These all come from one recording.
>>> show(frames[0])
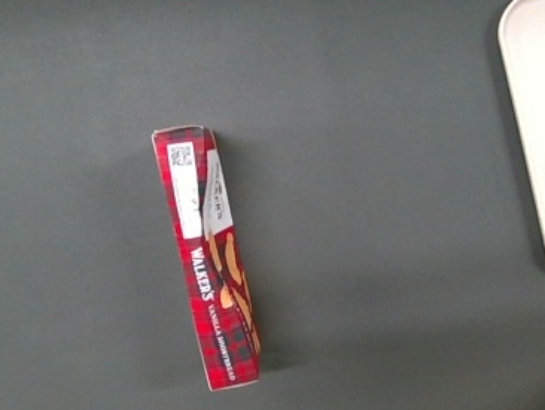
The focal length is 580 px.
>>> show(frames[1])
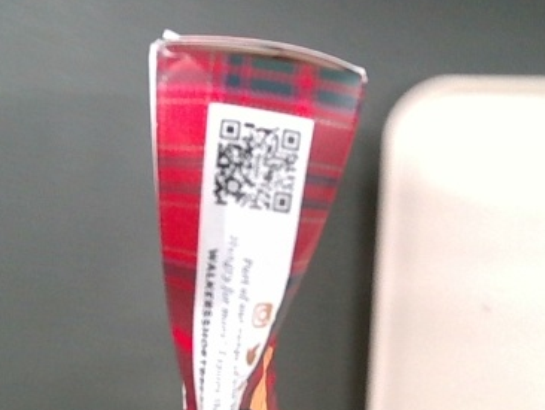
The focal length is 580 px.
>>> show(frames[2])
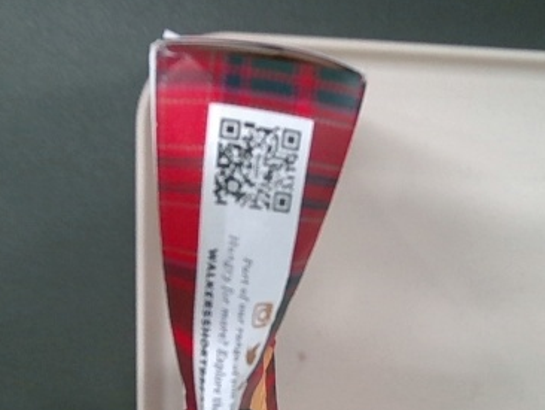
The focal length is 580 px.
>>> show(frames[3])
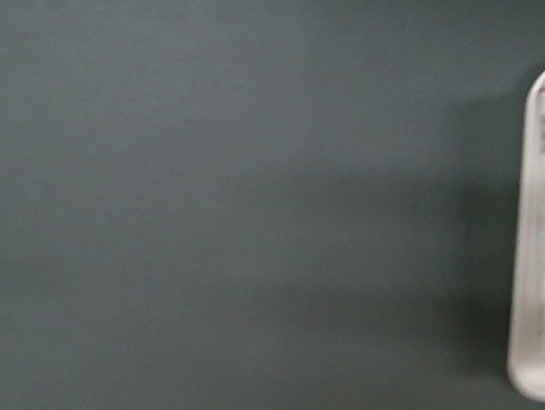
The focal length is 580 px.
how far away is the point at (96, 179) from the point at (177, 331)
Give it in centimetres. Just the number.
14.0

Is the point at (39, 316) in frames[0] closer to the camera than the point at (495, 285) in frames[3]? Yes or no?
No

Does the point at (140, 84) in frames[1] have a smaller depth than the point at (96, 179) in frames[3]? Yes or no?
Yes

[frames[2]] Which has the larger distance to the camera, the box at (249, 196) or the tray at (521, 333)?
tray

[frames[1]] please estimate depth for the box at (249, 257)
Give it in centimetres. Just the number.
10.4

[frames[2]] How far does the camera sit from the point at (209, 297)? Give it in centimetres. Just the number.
10.7

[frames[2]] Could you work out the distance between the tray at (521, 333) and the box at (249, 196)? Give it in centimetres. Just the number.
19.7

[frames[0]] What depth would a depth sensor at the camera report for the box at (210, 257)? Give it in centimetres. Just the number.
45.6

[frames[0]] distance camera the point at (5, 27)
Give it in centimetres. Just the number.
53.7

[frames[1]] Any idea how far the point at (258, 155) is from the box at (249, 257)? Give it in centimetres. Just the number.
1.8

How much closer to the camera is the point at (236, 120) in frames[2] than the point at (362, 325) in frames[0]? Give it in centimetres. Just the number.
45.9

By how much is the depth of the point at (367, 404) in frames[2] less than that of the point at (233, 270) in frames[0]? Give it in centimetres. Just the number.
26.2

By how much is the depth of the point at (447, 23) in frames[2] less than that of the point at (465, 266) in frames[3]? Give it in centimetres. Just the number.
21.8

